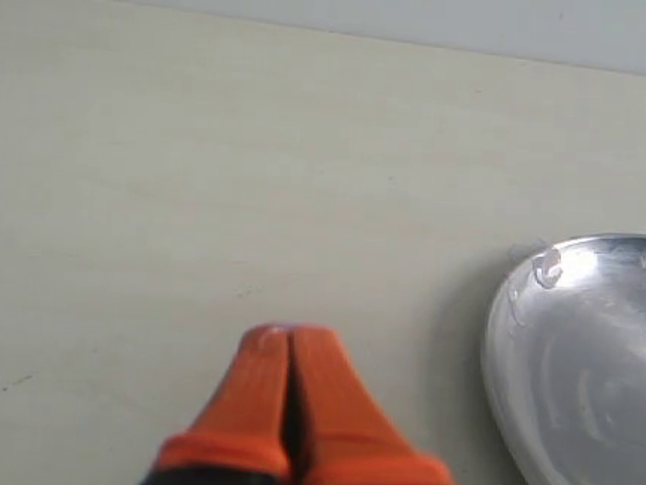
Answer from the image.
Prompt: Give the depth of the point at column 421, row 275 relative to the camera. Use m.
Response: Close to 0.406 meters.

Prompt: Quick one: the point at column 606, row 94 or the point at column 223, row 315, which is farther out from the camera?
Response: My answer is the point at column 606, row 94.

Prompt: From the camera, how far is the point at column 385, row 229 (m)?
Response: 0.433 meters or so.

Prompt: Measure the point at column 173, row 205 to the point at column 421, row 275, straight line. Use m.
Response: Somewhere around 0.146 meters.

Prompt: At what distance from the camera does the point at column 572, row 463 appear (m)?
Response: 0.322 meters from the camera.

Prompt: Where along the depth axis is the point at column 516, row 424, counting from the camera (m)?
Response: About 0.317 meters from the camera.

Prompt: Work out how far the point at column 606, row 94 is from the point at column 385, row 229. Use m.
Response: My estimate is 0.305 meters.

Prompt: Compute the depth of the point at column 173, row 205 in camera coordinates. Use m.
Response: 0.420 meters or so.

